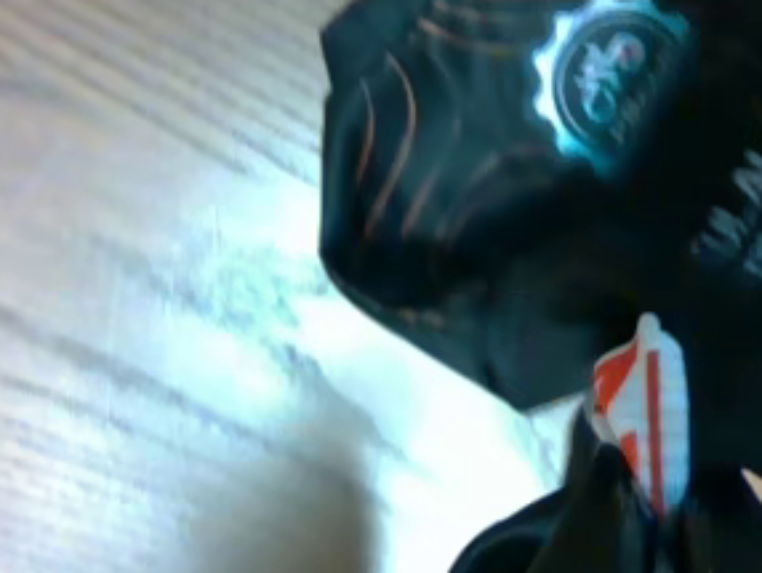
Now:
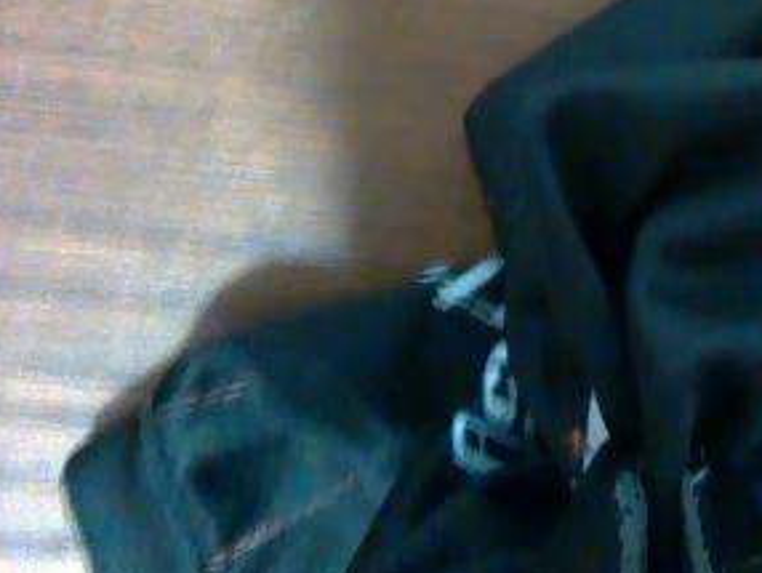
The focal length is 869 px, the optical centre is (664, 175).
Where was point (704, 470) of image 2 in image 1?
on the gripper
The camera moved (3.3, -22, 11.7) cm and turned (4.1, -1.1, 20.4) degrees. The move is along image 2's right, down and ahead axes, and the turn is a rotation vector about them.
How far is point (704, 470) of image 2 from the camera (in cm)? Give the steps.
Match in image 1: it moves with the camera, so can't triangulate
Depth ≈ 8.2 cm
